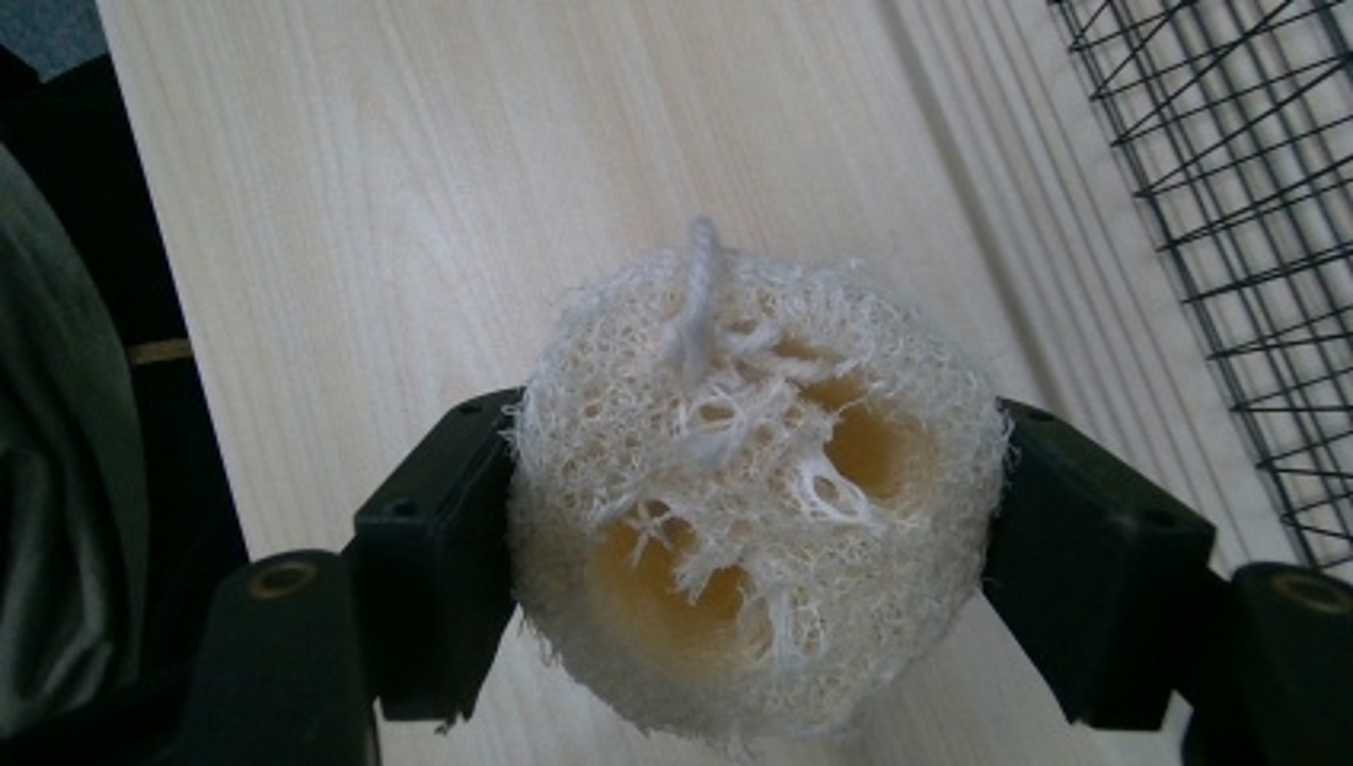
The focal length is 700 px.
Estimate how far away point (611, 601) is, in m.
0.072
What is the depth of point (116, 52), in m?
0.206
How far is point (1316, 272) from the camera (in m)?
0.156
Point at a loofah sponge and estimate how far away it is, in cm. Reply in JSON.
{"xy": [757, 438], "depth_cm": 6.9}
